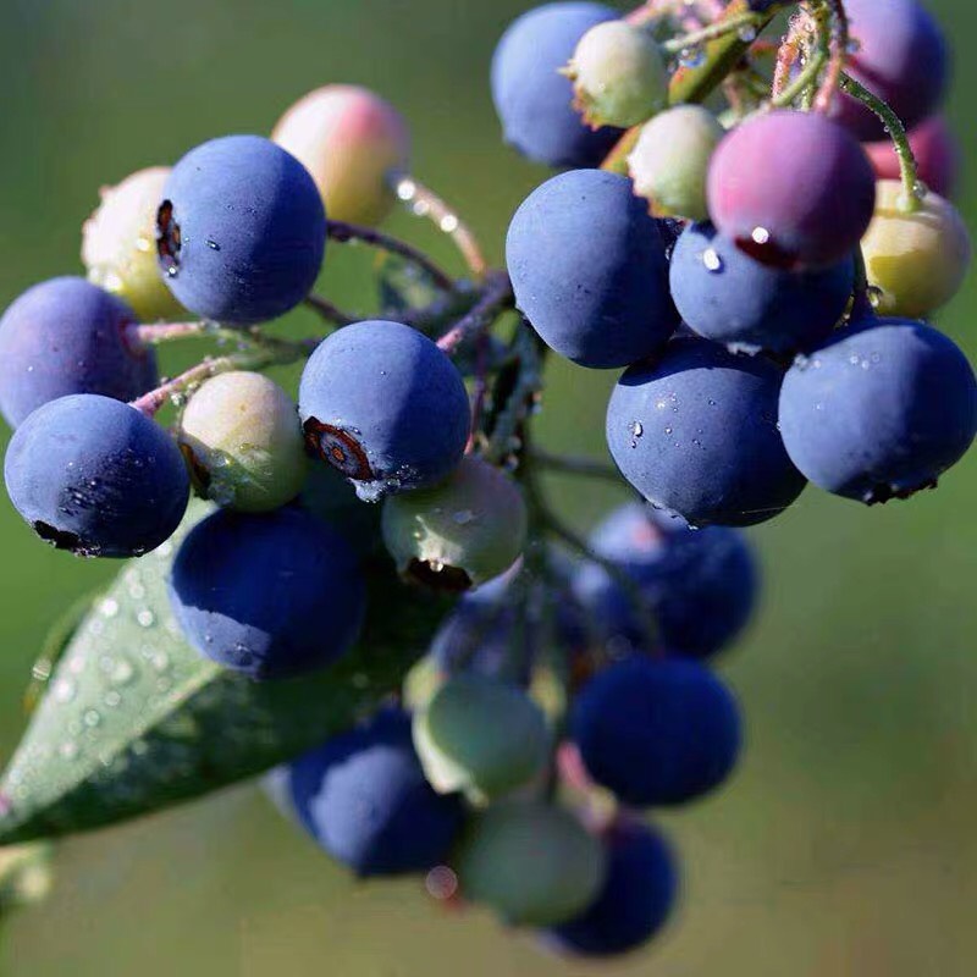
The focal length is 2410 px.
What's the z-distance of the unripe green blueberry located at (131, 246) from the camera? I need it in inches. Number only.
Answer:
7.7
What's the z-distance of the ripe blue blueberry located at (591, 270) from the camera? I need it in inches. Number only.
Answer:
6.5
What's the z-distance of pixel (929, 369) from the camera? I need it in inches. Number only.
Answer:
6.3
